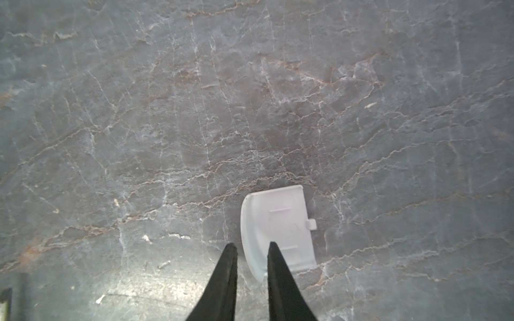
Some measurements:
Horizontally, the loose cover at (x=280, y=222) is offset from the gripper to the right.
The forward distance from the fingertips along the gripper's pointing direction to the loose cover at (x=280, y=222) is twenty-four millimetres.
